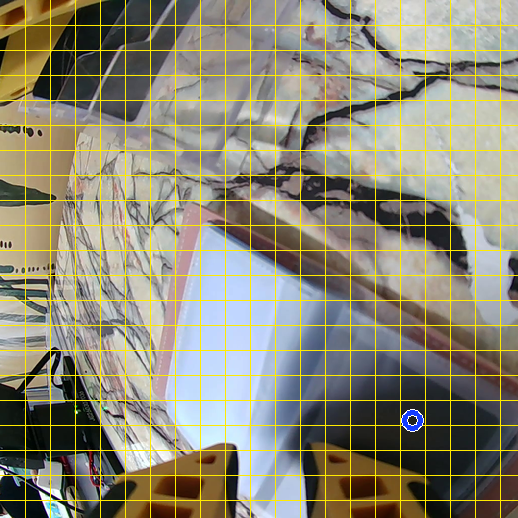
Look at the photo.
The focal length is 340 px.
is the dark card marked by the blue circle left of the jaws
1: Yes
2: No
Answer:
2
